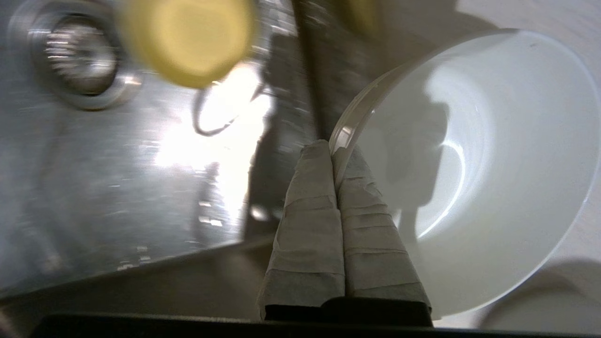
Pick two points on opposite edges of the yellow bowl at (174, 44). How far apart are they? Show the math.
True size: about 13.7 cm
Edges: (126, 44), (252, 44)
Size in pixels = 252 - 126 = 126 px
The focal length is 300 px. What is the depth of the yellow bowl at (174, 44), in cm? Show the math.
Depth = focal length * true size / size in pixels = 300 * 13.7 / 126 = 32.6 cm
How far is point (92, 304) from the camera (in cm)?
39.3
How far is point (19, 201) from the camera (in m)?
0.365
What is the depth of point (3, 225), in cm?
37.0
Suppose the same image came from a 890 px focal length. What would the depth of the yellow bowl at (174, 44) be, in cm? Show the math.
Depth = focal length * true size / size in pixels = 890 * 13.7 / 126 = 96.8 cm
